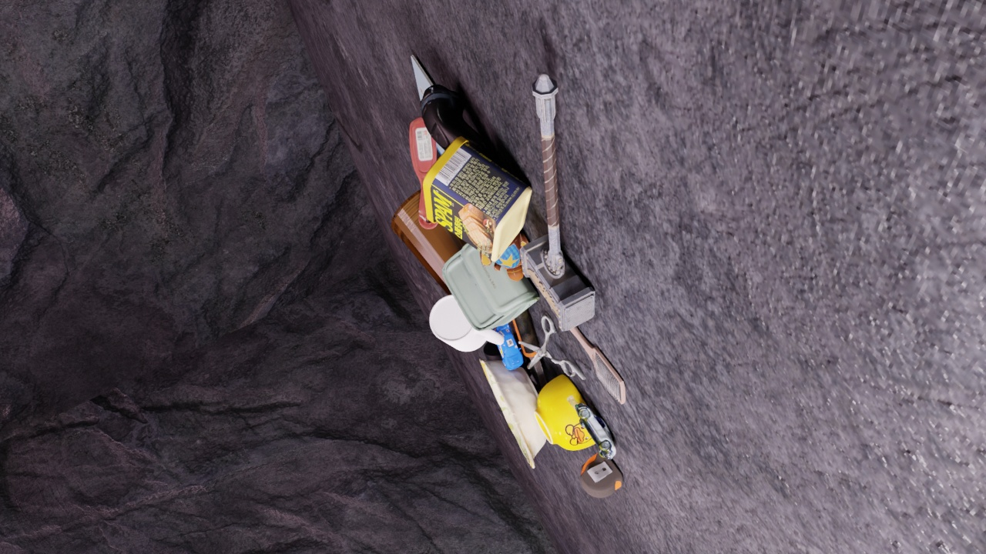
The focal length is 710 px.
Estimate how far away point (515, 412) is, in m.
1.159
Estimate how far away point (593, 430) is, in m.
0.981
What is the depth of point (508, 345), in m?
1.107
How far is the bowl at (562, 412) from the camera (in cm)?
108.9
